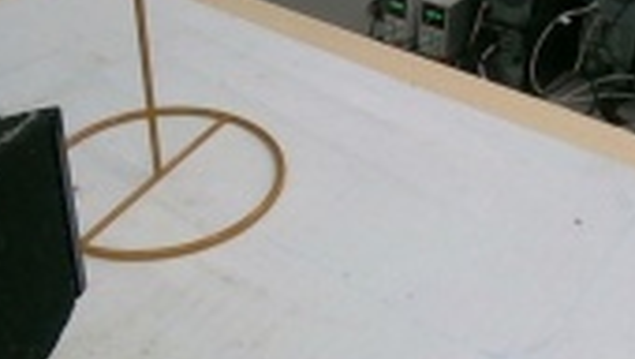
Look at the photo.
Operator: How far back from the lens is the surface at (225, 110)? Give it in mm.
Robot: 602
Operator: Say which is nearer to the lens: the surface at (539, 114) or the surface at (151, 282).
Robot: surface at (151, 282)
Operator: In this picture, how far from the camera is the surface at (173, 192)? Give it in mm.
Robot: 523
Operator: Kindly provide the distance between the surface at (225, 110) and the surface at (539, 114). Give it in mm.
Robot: 232
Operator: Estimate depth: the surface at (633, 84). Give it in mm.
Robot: 1817
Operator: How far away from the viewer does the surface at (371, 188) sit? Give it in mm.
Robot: 525
